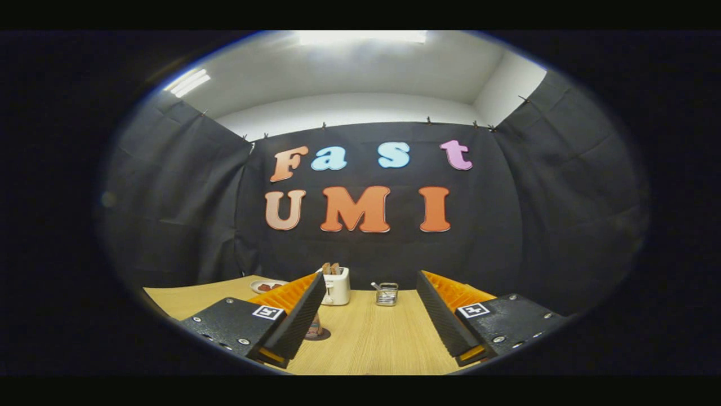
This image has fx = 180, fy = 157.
The distance between the lens and the surface at [414, 207] is 917mm.
Measured from the camera, the surface at [299, 290] is 109mm away.
Between the surface at [468, 318] and the surface at [406, 258], the one lying at greater depth is the surface at [406, 258].
In camera coordinates, the surface at [374, 265] has a depth of 885mm.
The camera's distance to the surface at [467, 318] comes out to 60mm.
